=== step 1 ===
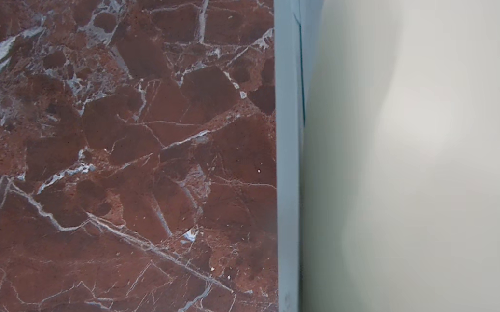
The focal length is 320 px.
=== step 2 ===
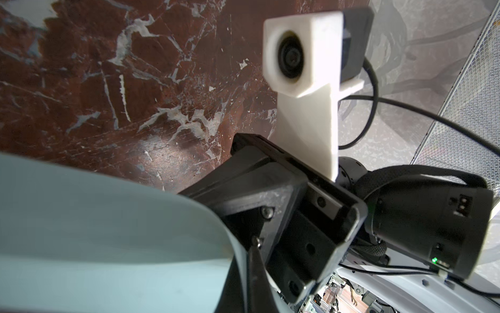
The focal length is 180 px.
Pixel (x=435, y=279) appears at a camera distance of 7.4 in.
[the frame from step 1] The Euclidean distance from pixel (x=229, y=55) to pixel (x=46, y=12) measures 6.5 in.
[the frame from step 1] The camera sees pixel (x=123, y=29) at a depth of 12.2 in.
